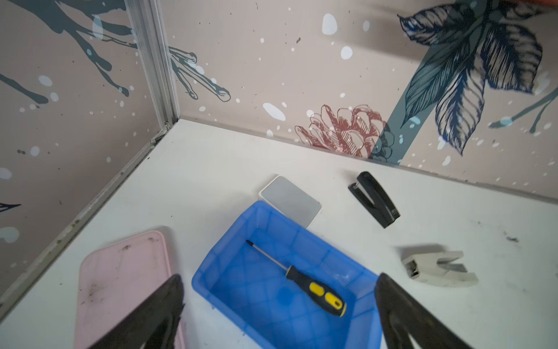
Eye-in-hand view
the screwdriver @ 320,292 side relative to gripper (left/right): right
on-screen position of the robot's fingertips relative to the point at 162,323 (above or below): above
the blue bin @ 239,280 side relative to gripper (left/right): left
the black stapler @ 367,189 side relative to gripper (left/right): right
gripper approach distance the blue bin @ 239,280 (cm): 11.3
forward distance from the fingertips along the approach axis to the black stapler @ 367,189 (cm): 26.4
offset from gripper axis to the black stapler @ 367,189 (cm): right 17.6, down 11.6
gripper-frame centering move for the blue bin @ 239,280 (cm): left 5.2, down 15.8
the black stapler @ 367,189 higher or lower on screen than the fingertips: higher
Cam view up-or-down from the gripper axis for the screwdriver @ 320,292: down
